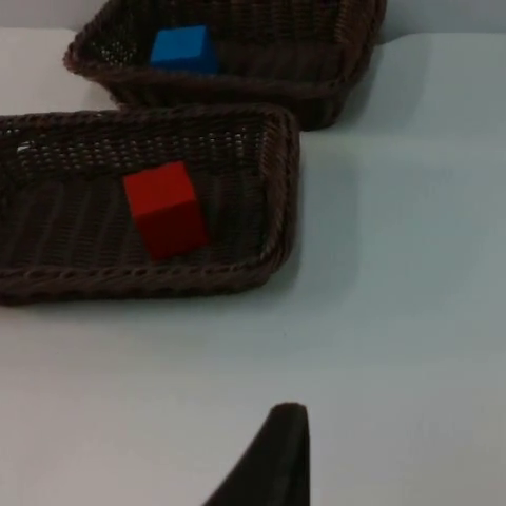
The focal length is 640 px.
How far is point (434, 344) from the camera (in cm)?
45.6
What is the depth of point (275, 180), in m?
0.516
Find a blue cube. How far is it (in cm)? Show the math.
Pixel: (186, 47)
Opposite edges: (153, 49), (213, 49)
Span in the image = 213 - 153 = 60 px
Actual span: about 5.6 cm
Depth = focal length * actual span / span in the image = 640 * 5.6 / 60 = 59.7 cm
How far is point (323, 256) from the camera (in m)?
0.518
